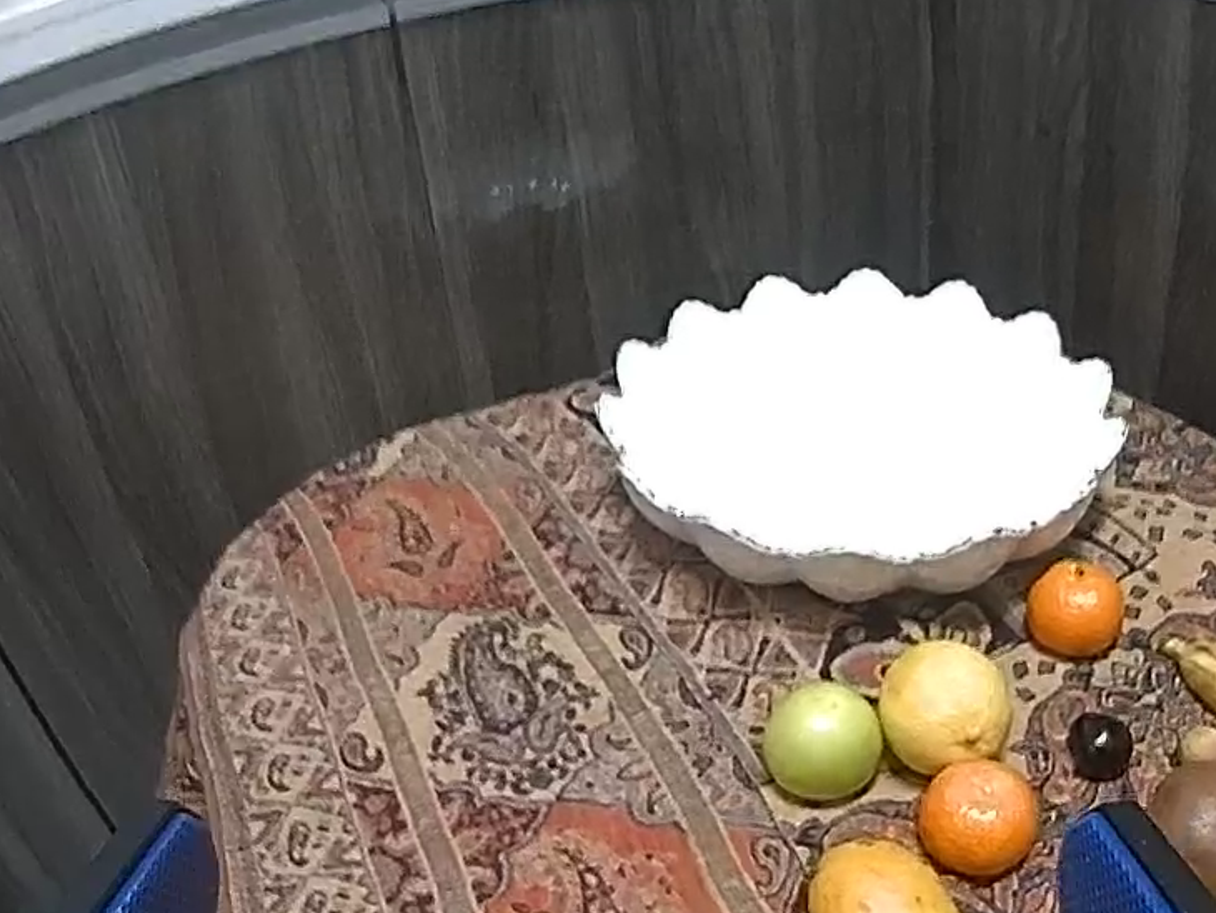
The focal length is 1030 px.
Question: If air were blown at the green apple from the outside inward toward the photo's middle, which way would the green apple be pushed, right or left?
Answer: left

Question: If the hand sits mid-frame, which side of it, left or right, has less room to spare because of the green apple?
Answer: right

